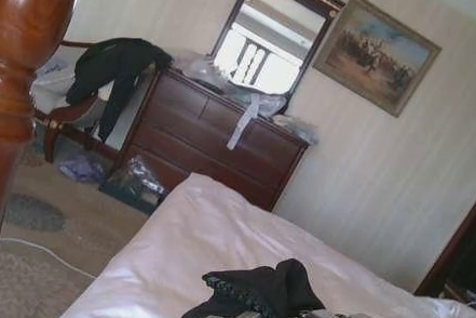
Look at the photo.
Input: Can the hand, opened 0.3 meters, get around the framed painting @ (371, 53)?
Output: No
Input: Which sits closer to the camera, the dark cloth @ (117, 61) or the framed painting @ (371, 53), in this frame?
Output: dark cloth
